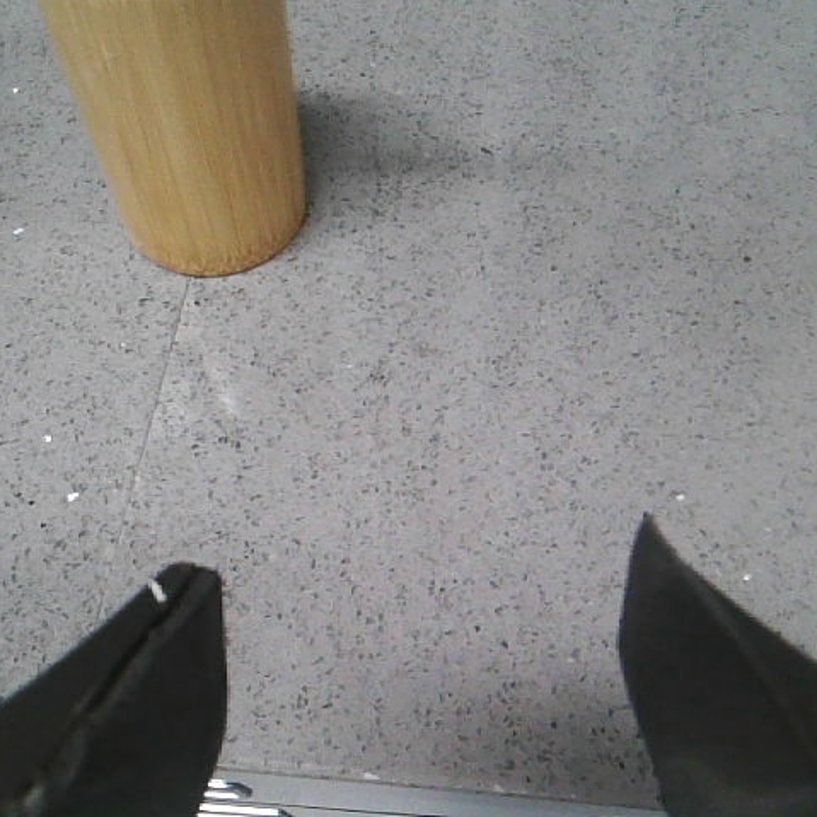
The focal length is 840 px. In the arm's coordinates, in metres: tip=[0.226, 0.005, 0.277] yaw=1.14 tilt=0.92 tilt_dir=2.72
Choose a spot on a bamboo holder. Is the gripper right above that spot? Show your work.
Bamboo holder: at (181, 82)
Where the gripper would land: (432, 787)
Offset right in the image ≈ -0.073 m
Offset up in the image ≈ 0.192 m
Image right, in the arm's axes = (cos(yaw), sin(yaw)) = (cos(1.14), sin(1.14)) = (0.418, 0.909)
Image up, in the arm's axes = (-sin(yaw), cos(yaw)) = (-0.909, 0.418)
Move = offset right * image right + offset up * image up = -0.073 * (0.418, 0.909) + 0.192 * (-0.909, 0.418) = (-0.205, 0.014) m
Goal = tip + move = (0.226, 0.005) + (-0.205, 0.014) = (0.021, 0.019) m
Distance to move = sqrt((-0.205)^2 + 0.014^2) = 0.205 m
Lined up (within 0.02 m)? 0.205 >= 0.02, so no
